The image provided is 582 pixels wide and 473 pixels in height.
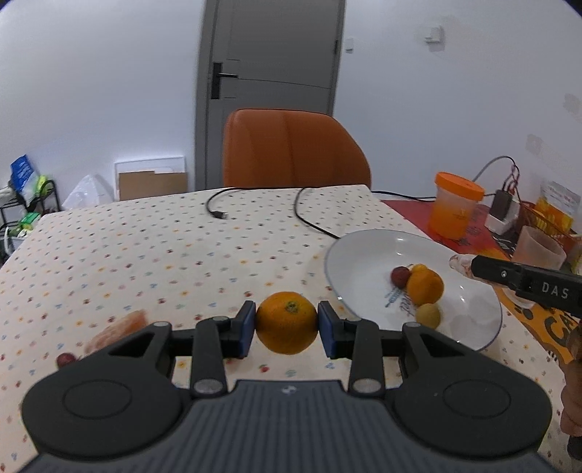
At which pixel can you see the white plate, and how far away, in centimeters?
[360,251], 31.8 centimeters

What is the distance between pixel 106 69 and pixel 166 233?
4.942ft

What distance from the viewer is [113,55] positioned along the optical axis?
1030 mm

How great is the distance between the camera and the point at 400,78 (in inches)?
40.41

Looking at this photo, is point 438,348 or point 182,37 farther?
point 182,37

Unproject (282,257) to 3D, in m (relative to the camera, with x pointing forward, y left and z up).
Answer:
(0.332, 0.007, -0.018)

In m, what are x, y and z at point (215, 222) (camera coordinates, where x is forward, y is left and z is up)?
(0.398, 0.110, 0.031)

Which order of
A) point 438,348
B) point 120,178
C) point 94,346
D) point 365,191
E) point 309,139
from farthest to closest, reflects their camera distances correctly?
point 120,178 → point 309,139 → point 365,191 → point 94,346 → point 438,348

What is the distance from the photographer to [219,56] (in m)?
1.270

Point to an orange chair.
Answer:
(291,149)

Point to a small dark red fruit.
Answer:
(66,359)

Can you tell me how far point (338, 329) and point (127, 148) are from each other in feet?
5.615

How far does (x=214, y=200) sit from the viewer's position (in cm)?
46.4

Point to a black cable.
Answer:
(316, 227)

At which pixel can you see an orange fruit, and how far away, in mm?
(425, 286), 253 mm

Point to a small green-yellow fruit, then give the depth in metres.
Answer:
[428,314], 0.226 metres

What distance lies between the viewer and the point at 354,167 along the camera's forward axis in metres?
0.759

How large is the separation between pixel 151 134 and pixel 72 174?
60.4cm

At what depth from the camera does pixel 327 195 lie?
52.2 cm

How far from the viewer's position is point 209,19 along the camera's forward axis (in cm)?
111.6

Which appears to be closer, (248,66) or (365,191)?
(365,191)

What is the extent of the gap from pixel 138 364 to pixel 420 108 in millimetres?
1253

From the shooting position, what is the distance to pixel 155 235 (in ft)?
1.140
